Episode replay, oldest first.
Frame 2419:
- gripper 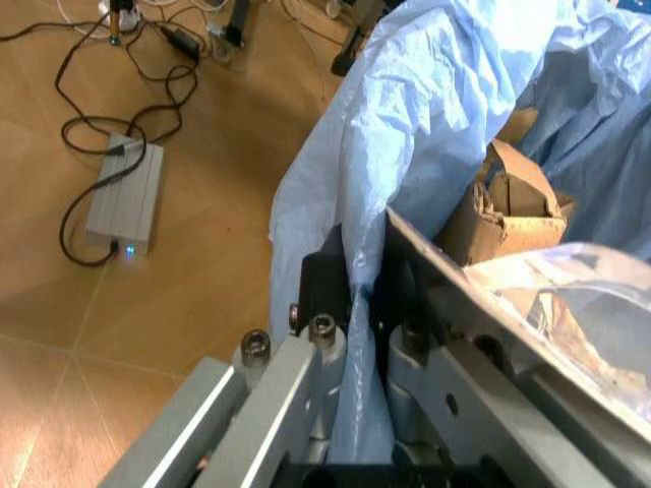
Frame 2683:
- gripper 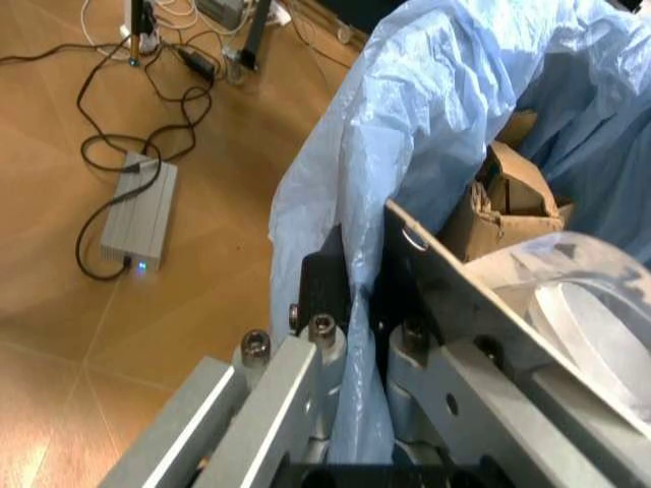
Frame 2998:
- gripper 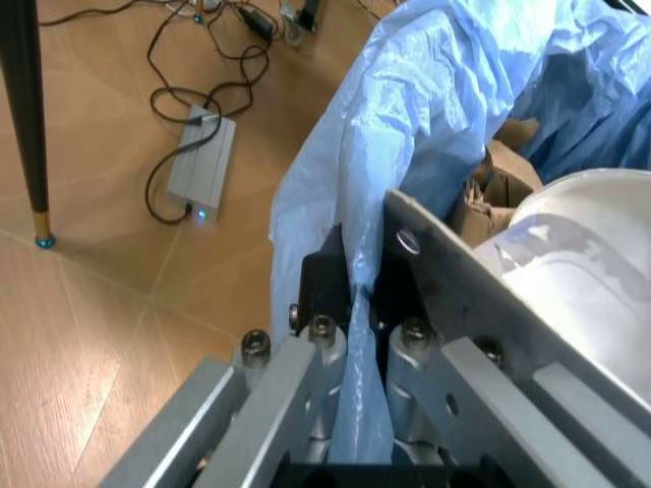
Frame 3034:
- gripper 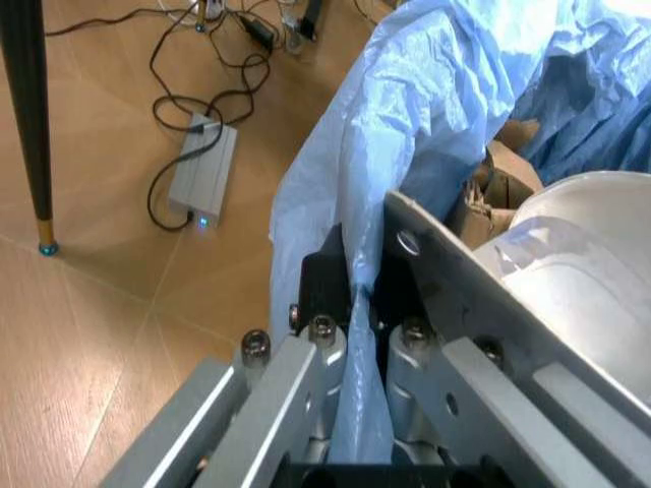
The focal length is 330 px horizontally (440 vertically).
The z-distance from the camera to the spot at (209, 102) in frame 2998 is 41 inches.
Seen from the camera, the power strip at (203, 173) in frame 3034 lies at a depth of 35 inches.
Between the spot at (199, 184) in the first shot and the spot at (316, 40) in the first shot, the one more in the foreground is the spot at (199, 184) in the first shot.
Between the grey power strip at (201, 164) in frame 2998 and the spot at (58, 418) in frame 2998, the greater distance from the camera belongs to the grey power strip at (201, 164) in frame 2998.
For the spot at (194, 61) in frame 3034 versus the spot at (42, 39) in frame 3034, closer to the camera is the spot at (42, 39) in frame 3034.
